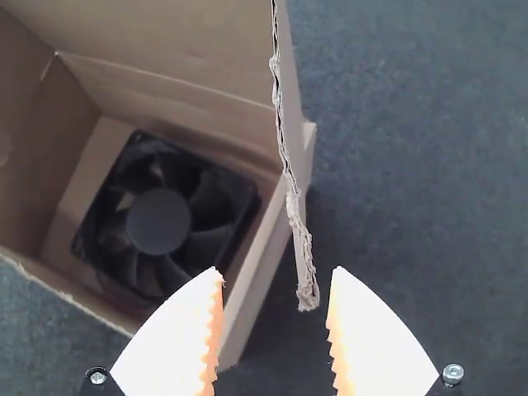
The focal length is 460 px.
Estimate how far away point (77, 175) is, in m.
0.311
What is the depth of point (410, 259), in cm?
28.0
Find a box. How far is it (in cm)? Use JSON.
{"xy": [94, 70], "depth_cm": 24.8}
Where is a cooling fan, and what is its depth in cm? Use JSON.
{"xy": [169, 214], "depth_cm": 26.5}
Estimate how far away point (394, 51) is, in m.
0.327
